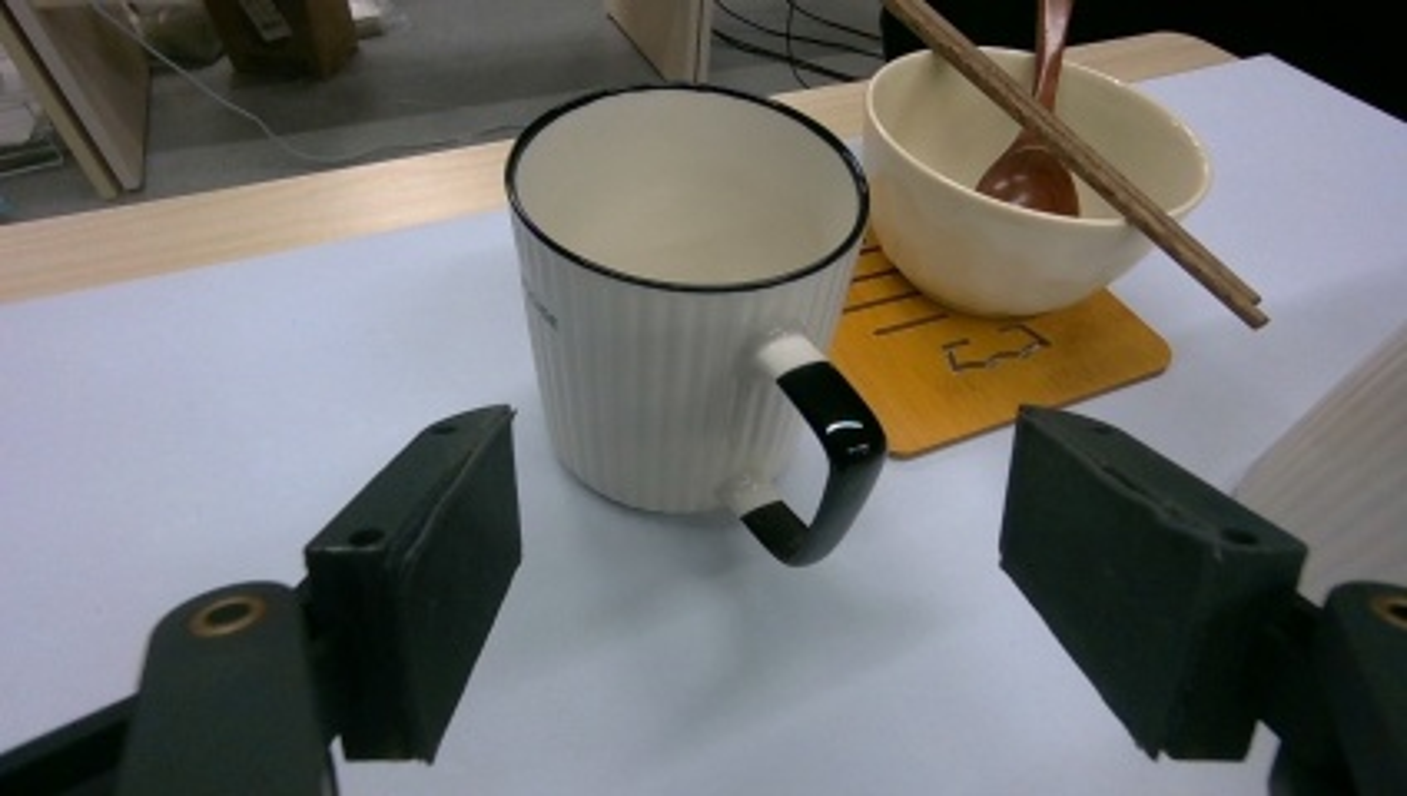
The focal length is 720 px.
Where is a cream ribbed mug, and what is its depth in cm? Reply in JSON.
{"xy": [691, 194], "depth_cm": 21.8}
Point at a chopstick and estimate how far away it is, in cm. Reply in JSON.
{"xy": [944, 41], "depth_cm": 28.1}
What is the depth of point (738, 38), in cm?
194.8
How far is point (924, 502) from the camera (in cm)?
23.1
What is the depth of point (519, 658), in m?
0.190
